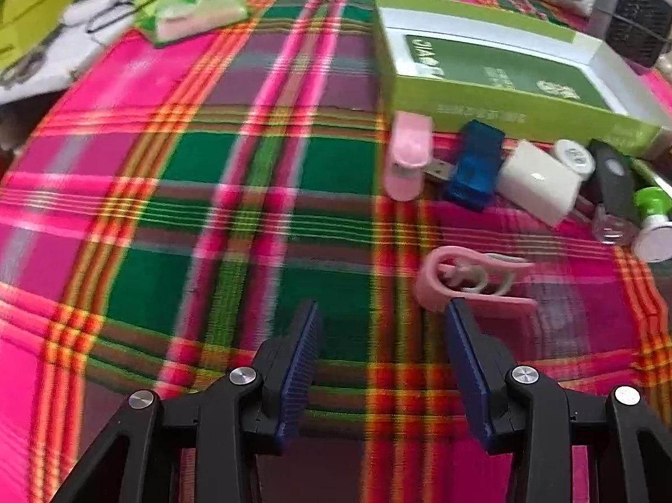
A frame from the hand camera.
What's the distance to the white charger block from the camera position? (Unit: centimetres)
15.8cm
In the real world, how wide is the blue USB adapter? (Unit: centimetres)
2.2cm
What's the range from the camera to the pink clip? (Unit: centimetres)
13.3cm
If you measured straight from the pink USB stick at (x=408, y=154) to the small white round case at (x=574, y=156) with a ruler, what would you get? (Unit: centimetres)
10.1cm
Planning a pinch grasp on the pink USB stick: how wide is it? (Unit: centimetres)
1.9cm
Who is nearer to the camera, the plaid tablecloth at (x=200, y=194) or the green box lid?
the plaid tablecloth
